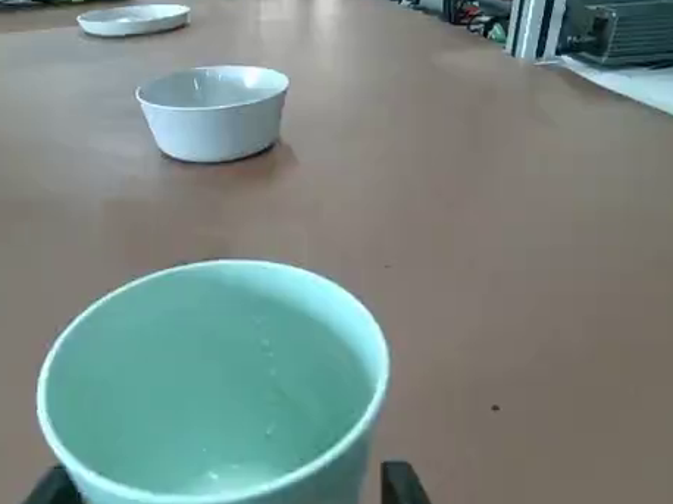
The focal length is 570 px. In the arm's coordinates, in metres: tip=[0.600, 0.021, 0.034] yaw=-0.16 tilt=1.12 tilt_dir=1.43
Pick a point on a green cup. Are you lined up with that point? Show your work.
Green cup: pixel (215, 418)
Spot straight below the gripper: (239, 496)
Error right in the image ≈ -0.007 m
Error up in the image ≈ 0.020 m
Image right, in the arm's axes = (cos(yaw), sin(yaw)) = (cos(-0.16), sin(-0.16)) = (0.987, -0.159)
Image up, in the arm's axes = (-sin(yaw), cos(yaw)) = (0.159, 0.987)
Move = error right × image right + error up × image up = -0.007 × (0.987, -0.159) + 0.020 × (0.159, 0.987) = (-0.004, 0.021) m
Goal = tip + move = (0.600, 0.021) + (-0.004, 0.021) = (0.596, 0.042) m
Distance to move = √((-0.004)² + 0.021²) = 0.021 m
Lined up (within 0.02 m)? 0.021 ≥ 0.02, so no
